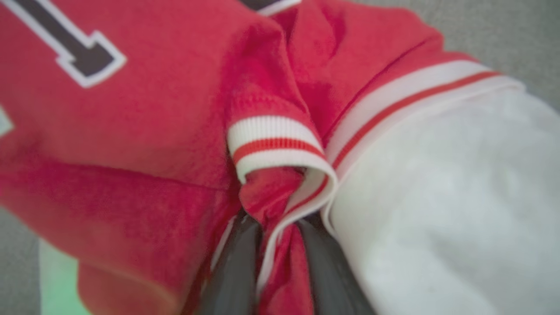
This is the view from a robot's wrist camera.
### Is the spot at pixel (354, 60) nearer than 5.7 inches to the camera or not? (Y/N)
Y

